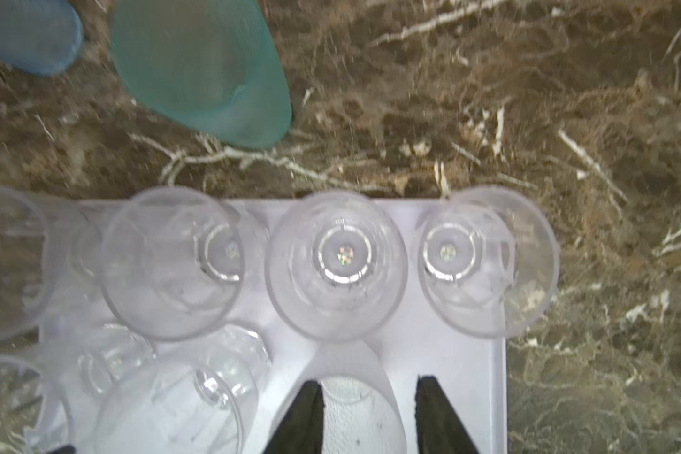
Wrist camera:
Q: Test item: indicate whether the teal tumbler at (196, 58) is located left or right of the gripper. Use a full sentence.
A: Measured against the claw, the teal tumbler at (196, 58) lies left.
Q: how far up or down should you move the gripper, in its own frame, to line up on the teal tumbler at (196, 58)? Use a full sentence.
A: Looking through the wrist camera, the vertical separation between the gripper's forward line and the teal tumbler at (196, 58) is 8.2 centimetres up.
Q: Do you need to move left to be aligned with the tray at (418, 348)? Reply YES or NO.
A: NO.
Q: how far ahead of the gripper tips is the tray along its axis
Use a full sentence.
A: The approach-axis offset between the TCP and the tray is 13.3 centimetres.
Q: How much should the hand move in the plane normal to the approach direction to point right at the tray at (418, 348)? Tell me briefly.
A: Move the gripper 4.5 centimetres right and 13.1 centimetres down.
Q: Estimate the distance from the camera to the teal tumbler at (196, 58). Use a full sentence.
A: The estimated depth of the teal tumbler at (196, 58) from the camera is 16.6 centimetres.
